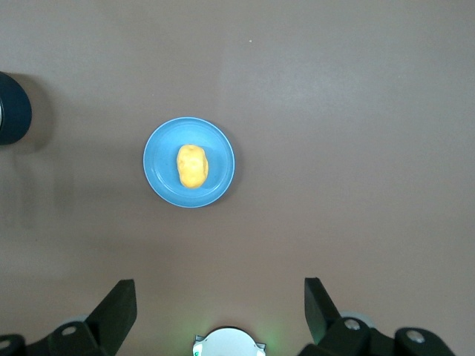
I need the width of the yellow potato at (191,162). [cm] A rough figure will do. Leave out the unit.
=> 6
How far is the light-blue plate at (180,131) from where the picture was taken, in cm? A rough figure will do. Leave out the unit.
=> 62
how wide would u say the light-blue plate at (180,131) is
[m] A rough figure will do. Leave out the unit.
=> 0.20
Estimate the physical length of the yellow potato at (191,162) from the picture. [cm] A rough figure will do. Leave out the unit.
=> 9
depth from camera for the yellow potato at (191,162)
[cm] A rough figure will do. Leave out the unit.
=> 58
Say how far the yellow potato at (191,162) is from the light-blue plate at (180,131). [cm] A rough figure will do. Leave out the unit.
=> 8
